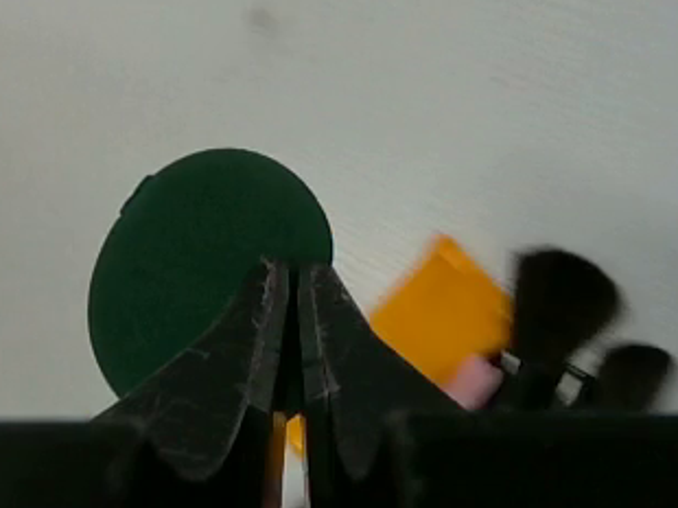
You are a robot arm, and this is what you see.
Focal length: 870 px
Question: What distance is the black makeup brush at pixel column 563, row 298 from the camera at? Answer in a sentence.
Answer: The black makeup brush at pixel column 563, row 298 sits 0.280 metres from the camera.

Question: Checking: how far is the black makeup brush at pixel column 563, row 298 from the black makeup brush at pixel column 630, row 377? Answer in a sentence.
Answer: The vector from the black makeup brush at pixel column 563, row 298 to the black makeup brush at pixel column 630, row 377 has a length of 0.031 metres.

